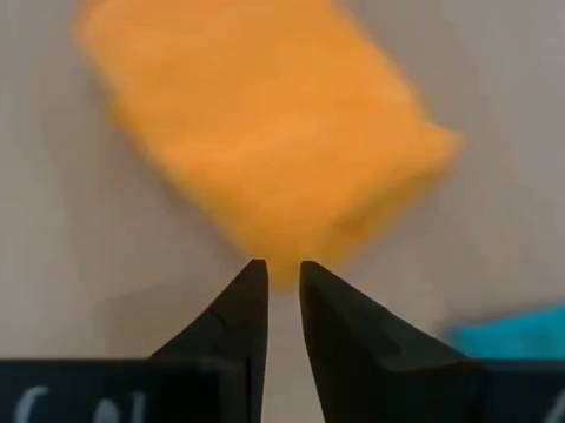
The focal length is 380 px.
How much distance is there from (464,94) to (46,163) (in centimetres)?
20.8

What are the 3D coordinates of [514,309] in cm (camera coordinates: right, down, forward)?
(10.4, 4.4, 17.7)

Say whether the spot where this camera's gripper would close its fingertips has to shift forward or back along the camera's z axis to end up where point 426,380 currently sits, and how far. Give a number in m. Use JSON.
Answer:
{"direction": "back", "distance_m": 0.059}

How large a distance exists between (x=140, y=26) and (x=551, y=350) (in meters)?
0.222

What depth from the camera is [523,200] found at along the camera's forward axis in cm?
19.0

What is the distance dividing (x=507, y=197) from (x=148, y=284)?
0.567ft

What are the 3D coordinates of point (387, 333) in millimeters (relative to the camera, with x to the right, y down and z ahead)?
(18, 20, 65)

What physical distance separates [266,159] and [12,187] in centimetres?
11.8

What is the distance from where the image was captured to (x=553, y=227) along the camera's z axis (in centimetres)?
18.9

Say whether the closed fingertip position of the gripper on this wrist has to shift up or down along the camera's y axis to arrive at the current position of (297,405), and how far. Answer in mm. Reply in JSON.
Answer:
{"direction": "down", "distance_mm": 62}

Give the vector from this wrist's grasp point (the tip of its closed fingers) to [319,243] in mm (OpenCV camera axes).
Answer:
(12, -6, 39)

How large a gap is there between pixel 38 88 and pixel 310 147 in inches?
5.34

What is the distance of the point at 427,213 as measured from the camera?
0.183 m

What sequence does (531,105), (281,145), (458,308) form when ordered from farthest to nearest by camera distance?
(531,105) > (458,308) > (281,145)

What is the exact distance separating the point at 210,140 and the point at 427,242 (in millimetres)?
109

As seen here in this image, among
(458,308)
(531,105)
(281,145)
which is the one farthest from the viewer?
(531,105)

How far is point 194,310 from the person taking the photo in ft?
0.529

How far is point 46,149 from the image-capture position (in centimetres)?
16.8

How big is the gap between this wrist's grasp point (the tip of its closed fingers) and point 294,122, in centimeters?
6.8

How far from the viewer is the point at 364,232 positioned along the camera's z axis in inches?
6.50

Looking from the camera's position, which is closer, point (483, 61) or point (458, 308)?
point (458, 308)

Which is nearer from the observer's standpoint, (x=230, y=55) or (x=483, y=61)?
(x=230, y=55)

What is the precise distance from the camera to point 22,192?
0.163 m

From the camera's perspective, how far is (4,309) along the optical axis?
0.152m

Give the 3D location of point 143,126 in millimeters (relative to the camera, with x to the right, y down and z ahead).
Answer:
(-57, -35, 151)

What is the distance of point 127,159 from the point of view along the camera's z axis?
6.77 inches
